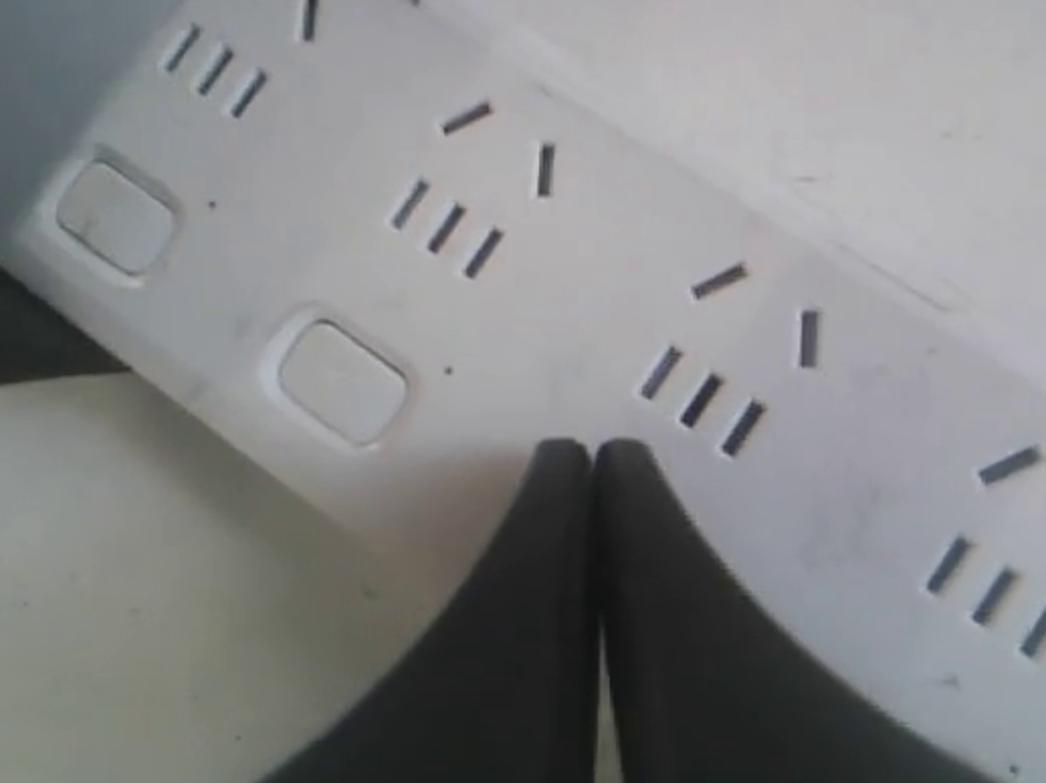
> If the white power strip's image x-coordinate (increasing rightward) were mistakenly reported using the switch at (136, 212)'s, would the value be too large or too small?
Too small.
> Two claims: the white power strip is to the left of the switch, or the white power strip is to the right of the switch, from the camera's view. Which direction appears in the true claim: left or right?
Right.
